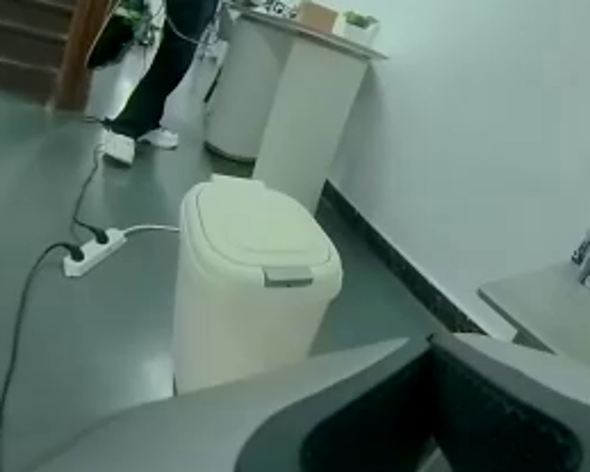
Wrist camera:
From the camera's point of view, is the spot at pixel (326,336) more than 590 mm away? yes
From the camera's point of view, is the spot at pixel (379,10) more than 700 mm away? yes
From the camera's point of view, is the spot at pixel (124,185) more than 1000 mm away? yes
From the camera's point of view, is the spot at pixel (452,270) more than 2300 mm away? no
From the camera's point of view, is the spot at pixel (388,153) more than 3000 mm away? no
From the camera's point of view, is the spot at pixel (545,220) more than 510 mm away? yes
